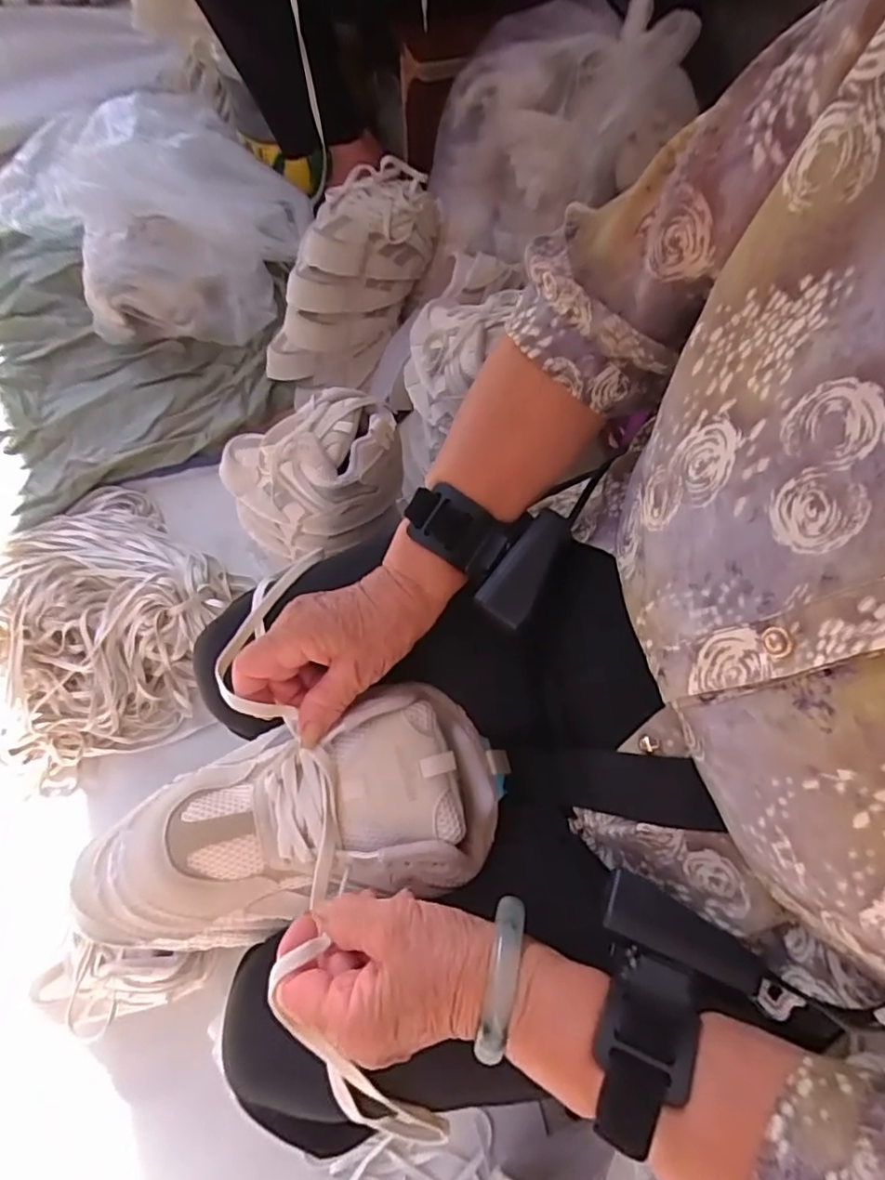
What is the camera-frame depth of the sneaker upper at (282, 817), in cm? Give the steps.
Opposite edges: (69, 889), (495, 776)
Physical size across the view ≈ 26.3 cm
Size in the image = √((495 - 69)² + (889 - 776)²) = 441 px
Focal length ≈ 610 px
Distance from the camera = focal length × physical size / size in the image = 610 × 26.3 / 441 = 36.4 cm
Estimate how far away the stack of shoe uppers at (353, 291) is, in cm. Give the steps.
Opposite edges: (417, 171), (299, 397)
Physical size across the view ≈ 35.6 cm
Size in the image = √((417 - 299)² + (397 - 171)²) = 255 px
Distance from the camera = focal length × physical size / size in the image = 610 × 35.6 / 255 = 85.2 cm
